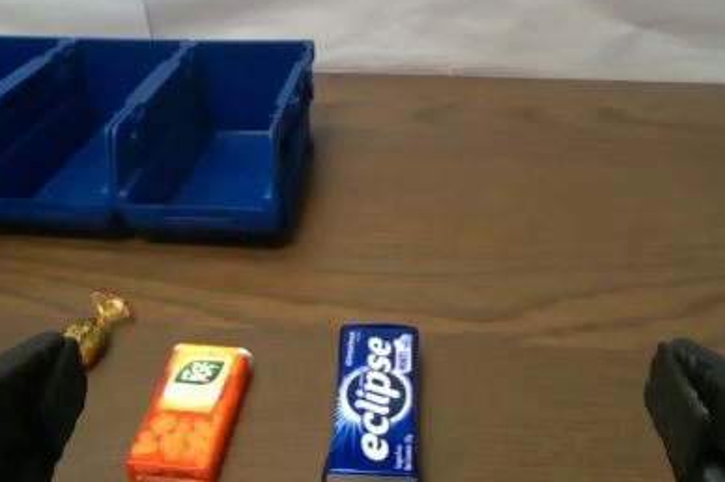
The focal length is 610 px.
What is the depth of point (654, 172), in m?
0.464
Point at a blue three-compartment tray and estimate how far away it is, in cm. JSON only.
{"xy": [60, 124], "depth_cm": 46.5}
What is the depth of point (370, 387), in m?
0.268
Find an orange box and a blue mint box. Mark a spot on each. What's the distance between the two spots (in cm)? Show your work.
Orange box: pixel (180, 443), depth ≈ 25.3 cm
Blue mint box: pixel (376, 426), depth ≈ 25.1 cm
Difference in the image plane ≈ 8.2 cm
Depth difference = 25.3 - 25.1 = 0.2 cm
Total distance = sqrt(difference in the image plane^2 + depth difference^2) = sqrt(8.2^2 + 0.2^2) = 8.2 cm
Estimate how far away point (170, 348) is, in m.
0.318
